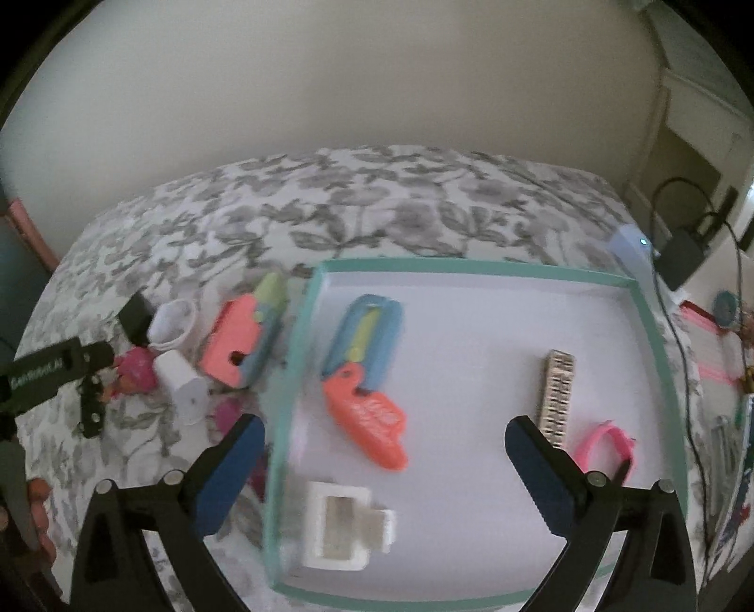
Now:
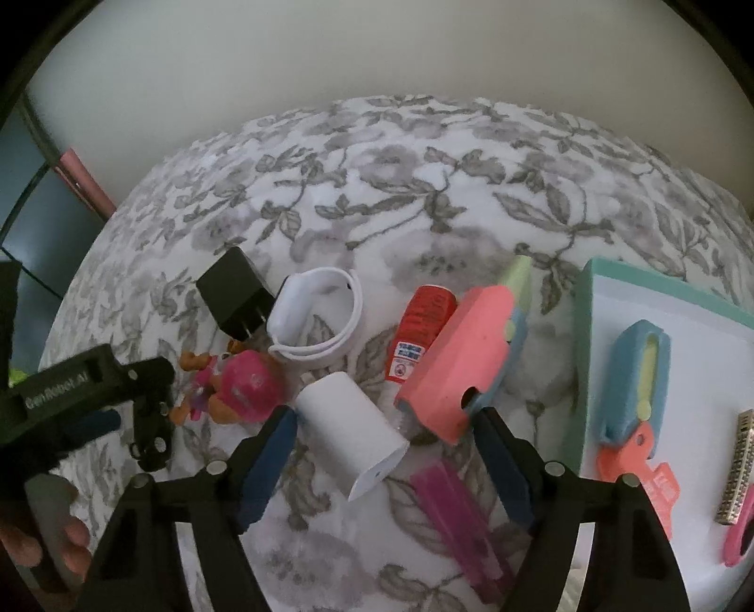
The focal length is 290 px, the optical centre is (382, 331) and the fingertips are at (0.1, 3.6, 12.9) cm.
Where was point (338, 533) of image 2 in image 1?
[182, 454]
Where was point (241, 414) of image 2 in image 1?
[137, 385]
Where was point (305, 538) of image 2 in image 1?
[168, 461]
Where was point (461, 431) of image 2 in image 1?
[236, 378]
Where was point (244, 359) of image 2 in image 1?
[135, 352]
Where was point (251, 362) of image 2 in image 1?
[139, 353]
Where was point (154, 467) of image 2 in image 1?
[92, 435]
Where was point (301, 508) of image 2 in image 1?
[166, 442]
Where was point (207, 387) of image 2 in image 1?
[119, 374]
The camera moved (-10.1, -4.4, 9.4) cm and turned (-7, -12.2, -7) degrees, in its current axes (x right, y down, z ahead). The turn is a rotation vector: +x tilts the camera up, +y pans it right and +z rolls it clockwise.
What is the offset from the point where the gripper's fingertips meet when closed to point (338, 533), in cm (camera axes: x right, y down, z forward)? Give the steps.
Same point in image 1: (182, 454)
Lens distortion: noticeable, but triangulation still works here
Corrected for the turn = (182, 454) rotated by (7, 12.2, 7) degrees = (258, 385)
Shift in y = 385 - 533 = -148 px
Pixels from centre = 385 - 331 = 54 px
Depth = (focal length × move down - pixels from centre × move ahead) / shift = (290 × (-4.4) - 54 × 9.4) / (-148) = (-1276 - 507.6) / (-148) = -1783.6 / (-148) = 12.1 cm
Right of the camera ≈ -2.2 cm
Down from the camera ≈ 10.3 cm
Offset = (right, down, depth) - fingertips = (-2.2, 10.3, 12.1) - (0.1, 3.6, 12.9) = (-2.3, 6.7, -0.8) cm
Between the fingers? no
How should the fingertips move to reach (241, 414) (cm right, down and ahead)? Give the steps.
Same point in image 1: (137, 385)
Lens distortion: noticeable, but triangulation still works here
Corrected for the turn = (137, 385) rotated by (7, 12.2, 7) degrees = (227, 322)
Shift in y = 322 - 414 = -92 px
Pixels from centre = 322 - 331 = -9 px
Depth = (focal length × move down - pixels from centre × move ahead) / shift = (290 × (-4.4) - (-9) × 9.4) / (-92) = (-1276 - (-84.6)) / (-92) = -1191.4 / (-92) = 13.0 cm
Right of the camera ≈ -7.1 cm
Down from the camera ≈ 4.2 cm
Offset = (right, down, depth) - fingertips = (-7.1, 4.2, 13.0) - (0.1, 3.6, 12.9) = (-7.2, 0.6, 0.1) cm
Between the fingers? no
